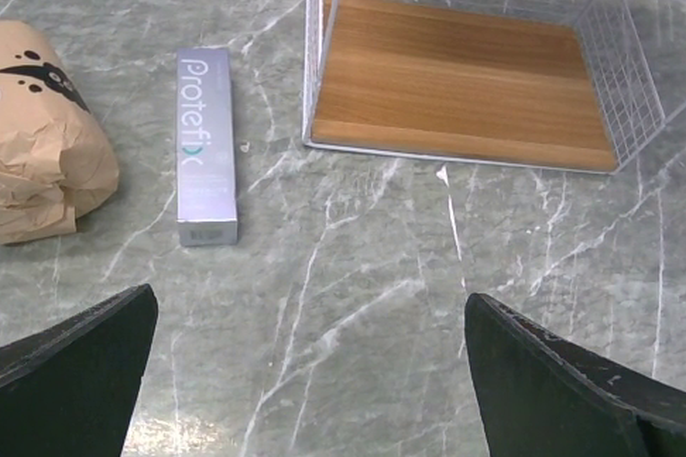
What's the minimum gripper opening that fits around the silver-grey carton?
A. 0.041 meters
B. 0.020 meters
A. 0.041 meters
I want to know how far the silver-grey carton is from the camera.
A. 0.398 meters
B. 0.262 meters
C. 0.173 meters
A. 0.398 meters
